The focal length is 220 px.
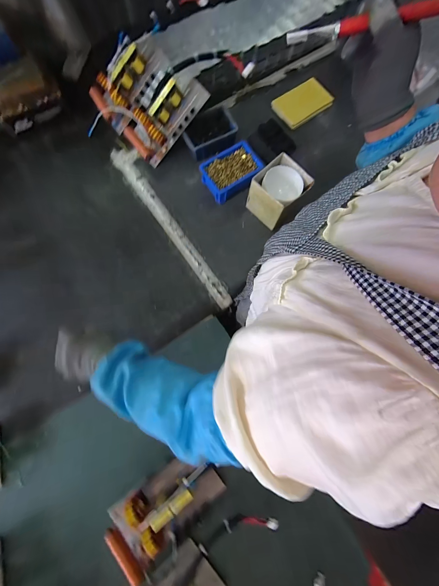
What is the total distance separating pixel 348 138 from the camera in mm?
673

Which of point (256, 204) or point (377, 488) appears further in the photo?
point (256, 204)

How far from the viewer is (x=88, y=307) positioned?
21.01 inches

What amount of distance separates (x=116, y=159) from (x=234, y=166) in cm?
34.7

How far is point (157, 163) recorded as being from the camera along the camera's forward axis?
612 mm

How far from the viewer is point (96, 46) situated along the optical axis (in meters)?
0.73

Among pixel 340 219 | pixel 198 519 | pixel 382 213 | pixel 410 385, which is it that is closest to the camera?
pixel 410 385

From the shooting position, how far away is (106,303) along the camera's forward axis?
21.49 inches

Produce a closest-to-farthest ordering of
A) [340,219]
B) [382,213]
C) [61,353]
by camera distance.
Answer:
1. [382,213]
2. [340,219]
3. [61,353]

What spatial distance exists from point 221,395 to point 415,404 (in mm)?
163

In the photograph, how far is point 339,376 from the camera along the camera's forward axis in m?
0.12

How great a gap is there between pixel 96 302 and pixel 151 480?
411 mm

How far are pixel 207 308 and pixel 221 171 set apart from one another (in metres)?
0.36

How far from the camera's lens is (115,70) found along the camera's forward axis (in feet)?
1.92

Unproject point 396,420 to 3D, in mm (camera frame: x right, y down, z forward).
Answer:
(84, 61, 104)

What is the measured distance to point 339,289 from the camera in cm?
15.9

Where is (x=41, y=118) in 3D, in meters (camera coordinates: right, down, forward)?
(-0.512, -0.502, 0.631)

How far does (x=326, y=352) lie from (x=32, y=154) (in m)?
0.85

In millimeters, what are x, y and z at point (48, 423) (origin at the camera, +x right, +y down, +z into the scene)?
(-388, 296, 497)

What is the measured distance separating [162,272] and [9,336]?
14.73 inches

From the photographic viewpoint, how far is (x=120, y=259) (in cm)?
57.2

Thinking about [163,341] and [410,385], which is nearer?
[410,385]

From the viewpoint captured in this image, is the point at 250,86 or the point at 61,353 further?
the point at 250,86
